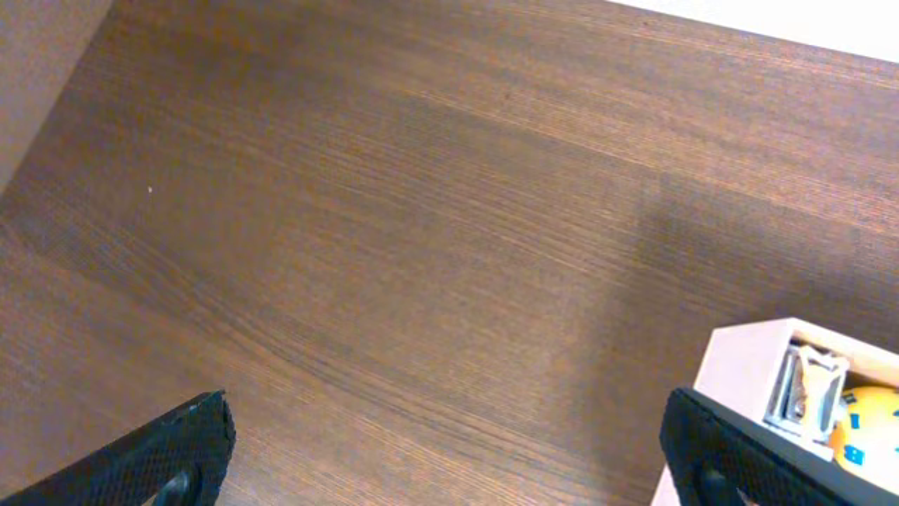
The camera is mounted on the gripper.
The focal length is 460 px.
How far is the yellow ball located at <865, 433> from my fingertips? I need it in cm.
31.2
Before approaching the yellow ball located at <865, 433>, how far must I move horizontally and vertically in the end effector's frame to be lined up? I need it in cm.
right 24.8 / down 14.2
